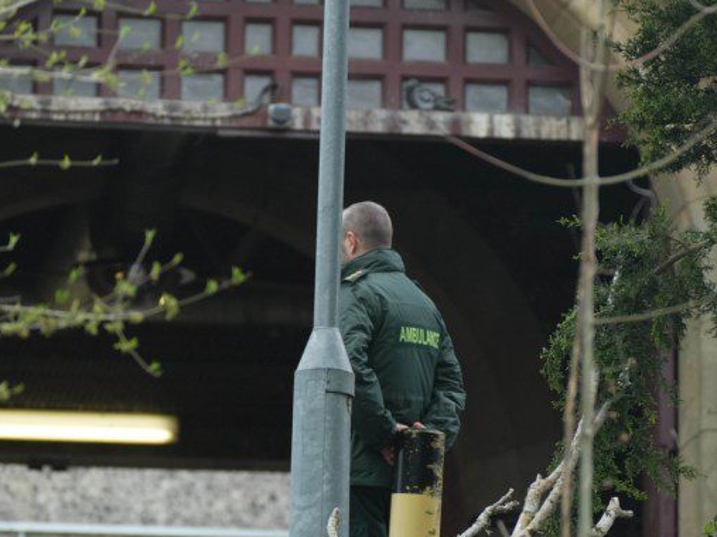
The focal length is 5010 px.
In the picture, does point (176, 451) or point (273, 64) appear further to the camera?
point (176, 451)

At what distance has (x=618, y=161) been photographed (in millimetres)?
28646

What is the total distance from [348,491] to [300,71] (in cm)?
861

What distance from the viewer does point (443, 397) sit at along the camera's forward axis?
19.3 metres

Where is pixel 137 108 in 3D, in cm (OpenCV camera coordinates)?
(-113, -82, 2565)

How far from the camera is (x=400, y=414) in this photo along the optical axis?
750 inches

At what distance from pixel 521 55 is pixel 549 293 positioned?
313 inches

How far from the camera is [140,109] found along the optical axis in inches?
1015

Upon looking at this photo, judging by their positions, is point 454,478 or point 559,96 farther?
point 454,478

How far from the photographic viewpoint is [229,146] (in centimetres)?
3359

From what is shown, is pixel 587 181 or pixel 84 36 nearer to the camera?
pixel 587 181

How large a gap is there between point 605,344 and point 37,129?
14.0m

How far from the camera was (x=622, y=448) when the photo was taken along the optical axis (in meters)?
17.6

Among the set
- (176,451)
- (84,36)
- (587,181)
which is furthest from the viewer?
(176,451)

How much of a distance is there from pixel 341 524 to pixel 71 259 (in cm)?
1743

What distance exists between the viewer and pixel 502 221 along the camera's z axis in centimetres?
3460

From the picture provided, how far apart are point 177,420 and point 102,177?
11641 millimetres

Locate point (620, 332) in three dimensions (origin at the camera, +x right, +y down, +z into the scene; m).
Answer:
(0.91, 0.22, 17.32)

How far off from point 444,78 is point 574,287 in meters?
6.37

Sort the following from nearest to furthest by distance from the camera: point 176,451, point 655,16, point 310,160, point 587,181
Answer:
point 587,181, point 655,16, point 310,160, point 176,451

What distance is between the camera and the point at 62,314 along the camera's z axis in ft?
44.3

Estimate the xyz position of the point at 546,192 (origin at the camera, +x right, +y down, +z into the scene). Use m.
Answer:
(1.28, -0.51, 34.07)

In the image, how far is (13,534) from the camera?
7935 cm
